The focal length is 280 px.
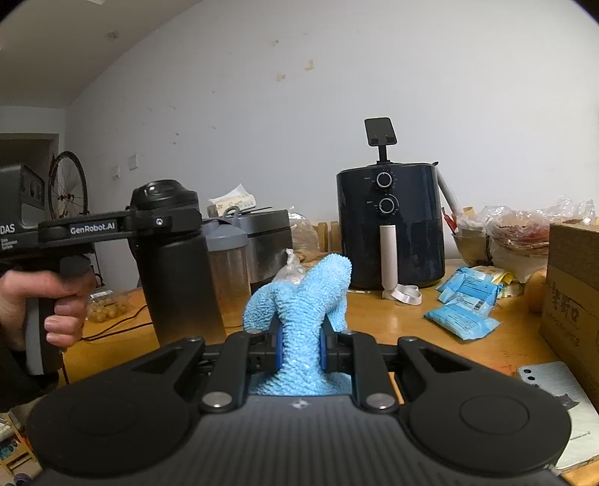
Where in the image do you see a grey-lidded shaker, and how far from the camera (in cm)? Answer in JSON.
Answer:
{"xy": [228, 269], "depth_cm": 45.7}

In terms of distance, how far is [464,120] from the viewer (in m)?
0.824

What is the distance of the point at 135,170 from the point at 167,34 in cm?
93.5

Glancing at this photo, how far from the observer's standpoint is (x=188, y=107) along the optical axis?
49.47 inches

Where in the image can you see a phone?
(565,400)

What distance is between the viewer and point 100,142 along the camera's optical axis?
159.8 cm

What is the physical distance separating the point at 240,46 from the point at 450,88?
997mm

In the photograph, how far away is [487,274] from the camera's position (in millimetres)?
468

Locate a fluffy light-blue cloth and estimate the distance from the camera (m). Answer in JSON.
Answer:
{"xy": [305, 295], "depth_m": 0.121}

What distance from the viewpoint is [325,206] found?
109.3cm

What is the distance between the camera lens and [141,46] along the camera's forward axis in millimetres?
1321

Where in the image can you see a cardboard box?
[573, 292]

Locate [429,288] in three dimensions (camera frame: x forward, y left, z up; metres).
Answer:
(0.596, -0.310, -0.085)

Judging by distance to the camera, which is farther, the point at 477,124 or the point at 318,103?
the point at 318,103

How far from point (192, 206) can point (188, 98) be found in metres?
1.368

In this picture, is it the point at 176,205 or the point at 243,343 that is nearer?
the point at 243,343

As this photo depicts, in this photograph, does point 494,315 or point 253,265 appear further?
point 253,265

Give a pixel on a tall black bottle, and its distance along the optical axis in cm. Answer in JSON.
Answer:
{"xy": [176, 269], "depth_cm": 23.1}

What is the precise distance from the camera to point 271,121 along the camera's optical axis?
3.648 ft

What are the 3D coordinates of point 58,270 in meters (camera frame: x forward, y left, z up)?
(0.176, 0.206, -0.016)

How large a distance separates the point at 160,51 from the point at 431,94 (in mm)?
1589

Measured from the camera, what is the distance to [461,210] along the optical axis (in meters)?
0.717

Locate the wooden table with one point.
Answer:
[431,337]
